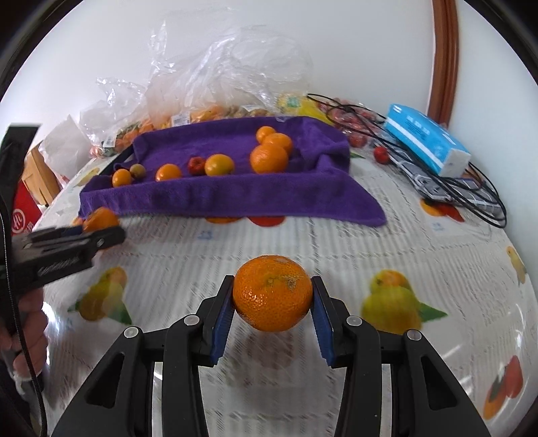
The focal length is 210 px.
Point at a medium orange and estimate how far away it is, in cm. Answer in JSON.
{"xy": [271, 293], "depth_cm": 9.1}
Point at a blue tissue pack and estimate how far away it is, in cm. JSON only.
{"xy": [441, 152], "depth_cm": 21.2}
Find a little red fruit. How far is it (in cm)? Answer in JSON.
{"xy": [197, 163], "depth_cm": 23.8}
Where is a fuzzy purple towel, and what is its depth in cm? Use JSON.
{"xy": [316, 185], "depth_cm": 18.0}
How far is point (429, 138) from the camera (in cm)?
22.7
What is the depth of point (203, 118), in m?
0.367
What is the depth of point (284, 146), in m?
0.250
